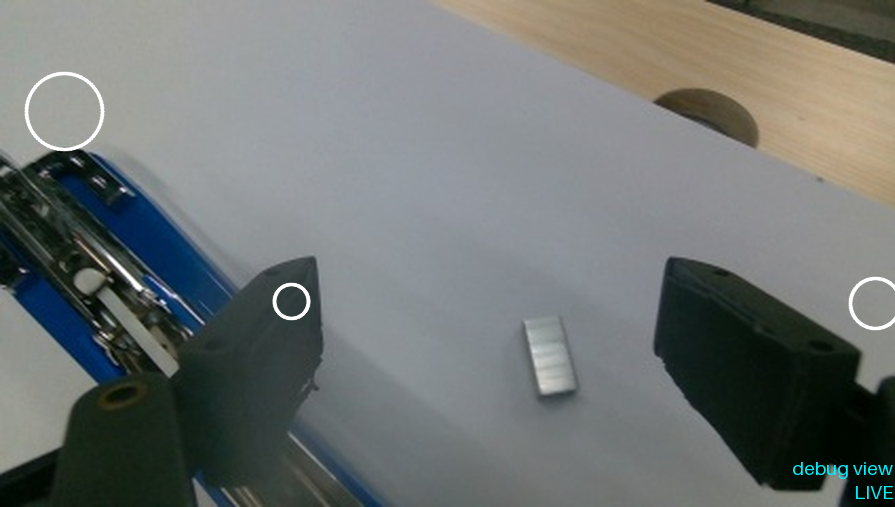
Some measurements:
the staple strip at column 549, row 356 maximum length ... 24 millimetres
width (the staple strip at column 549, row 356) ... 13 millimetres
